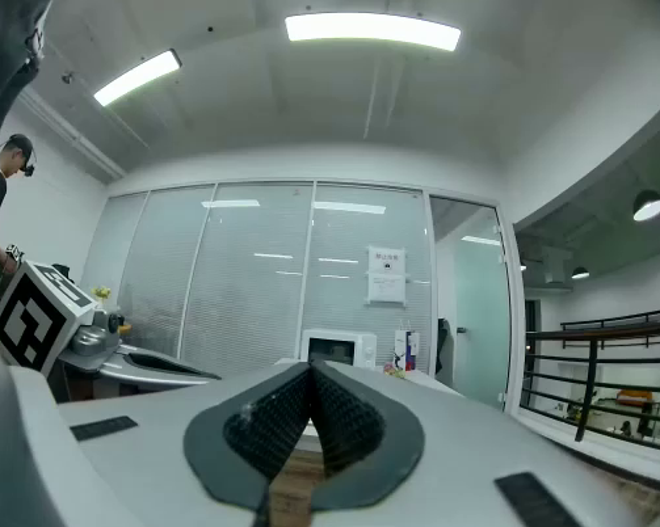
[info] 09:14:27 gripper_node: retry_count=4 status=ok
How far from the camera would you say the point at (457, 226) is? -> 1.86 meters
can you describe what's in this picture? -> a wide-angle view from a gripper with dark jaws shows an indoor space with a glass partition, a white microwave, ceiling lights, a railing on the right and a person in a cap on the left.
Please identify which of the point at (243, 165) and the white microwave at (336, 350) is nearest the camera. -> the white microwave at (336, 350)
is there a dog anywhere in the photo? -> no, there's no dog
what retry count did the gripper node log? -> it logged a retry count of 4.
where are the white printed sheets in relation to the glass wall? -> the white printed sheets are stuck on the glass wall.
